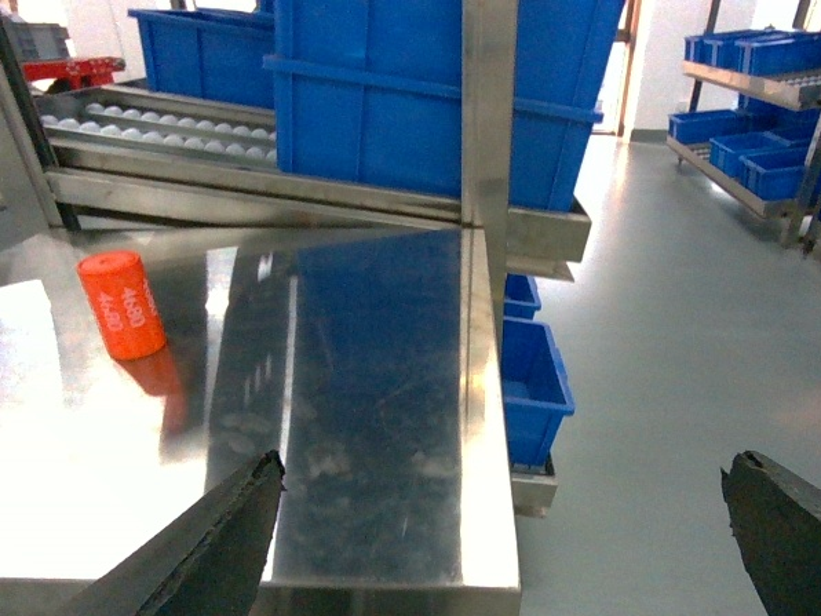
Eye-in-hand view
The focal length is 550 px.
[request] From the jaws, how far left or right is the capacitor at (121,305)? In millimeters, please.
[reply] left by 285
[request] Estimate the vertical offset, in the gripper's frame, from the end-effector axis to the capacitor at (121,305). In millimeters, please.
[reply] down by 128
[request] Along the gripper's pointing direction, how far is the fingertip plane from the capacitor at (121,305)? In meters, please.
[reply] 0.322
